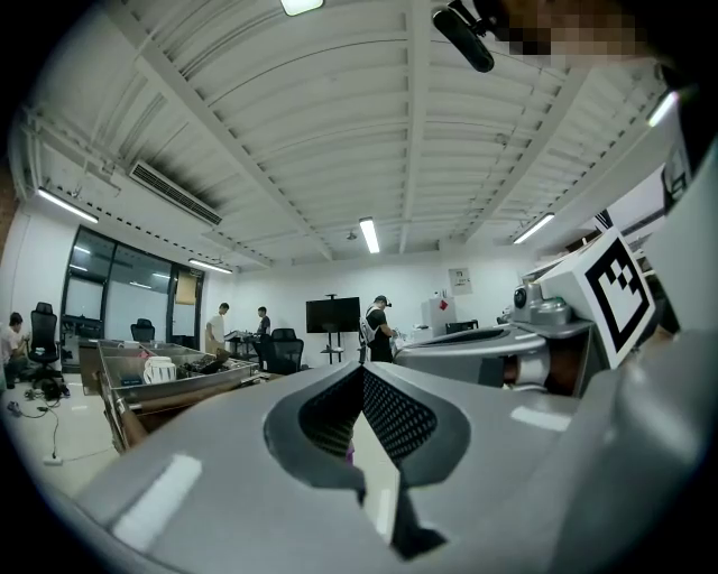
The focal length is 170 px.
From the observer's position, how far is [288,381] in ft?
0.257

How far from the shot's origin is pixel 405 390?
69 mm

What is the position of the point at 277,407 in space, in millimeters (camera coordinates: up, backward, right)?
(-55, -57, -35)

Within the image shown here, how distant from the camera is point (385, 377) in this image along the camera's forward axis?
0.278 ft

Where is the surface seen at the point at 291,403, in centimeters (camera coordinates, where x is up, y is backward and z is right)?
(-5.4, -6.0, -3.0)

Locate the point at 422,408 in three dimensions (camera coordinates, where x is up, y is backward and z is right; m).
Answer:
(-0.055, -0.058, 0.026)

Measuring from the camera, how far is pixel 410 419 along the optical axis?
0.206ft

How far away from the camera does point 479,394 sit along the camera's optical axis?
58 millimetres

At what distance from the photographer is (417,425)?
5.9 centimetres

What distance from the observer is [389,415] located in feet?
0.243

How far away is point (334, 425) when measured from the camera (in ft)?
0.244

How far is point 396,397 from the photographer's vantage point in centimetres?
7.1
